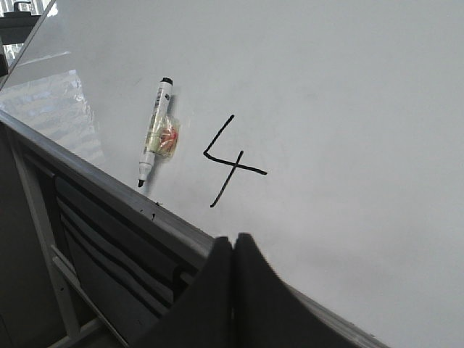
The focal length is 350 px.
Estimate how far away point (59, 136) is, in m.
0.55
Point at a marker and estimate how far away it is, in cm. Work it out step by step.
Position in the image: (160, 110)
Opposite edges: (141, 186), (169, 78)
Size in pixels = √((169 - 141)² + (186 - 78)²) = 112 px
Real size ≈ 13.0 cm
Depth = focal length · real size / size in pixels = 350 · 13.0 / 112 = 40.6 cm
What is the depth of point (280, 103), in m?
0.34
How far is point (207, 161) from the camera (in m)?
0.36
